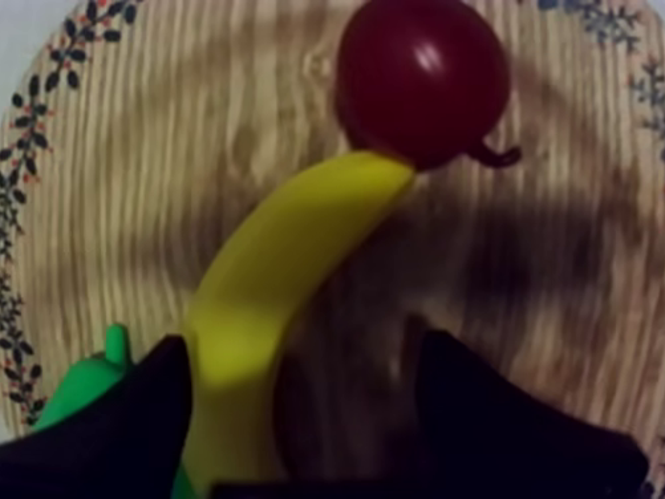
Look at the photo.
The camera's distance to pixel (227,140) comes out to 7.1 inches.
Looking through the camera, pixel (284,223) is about 6.1 inches away.
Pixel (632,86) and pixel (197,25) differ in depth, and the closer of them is pixel (632,86).
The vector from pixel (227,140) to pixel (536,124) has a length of 4.3 inches.
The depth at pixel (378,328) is 7.2 inches.
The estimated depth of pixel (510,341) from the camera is 6.9 inches.
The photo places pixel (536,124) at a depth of 6.4 inches.
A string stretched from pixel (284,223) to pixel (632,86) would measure 5.1 inches.
